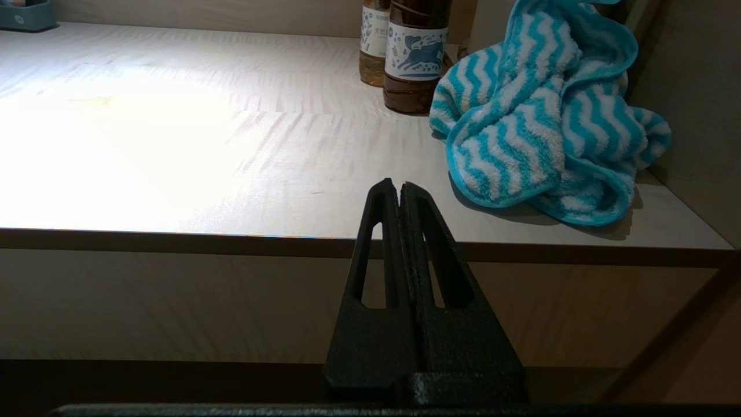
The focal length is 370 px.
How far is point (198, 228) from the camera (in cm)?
26.5
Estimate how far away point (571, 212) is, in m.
0.29
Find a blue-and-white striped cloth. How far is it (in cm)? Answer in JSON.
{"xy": [551, 143], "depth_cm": 27.0}
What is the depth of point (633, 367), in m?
0.38
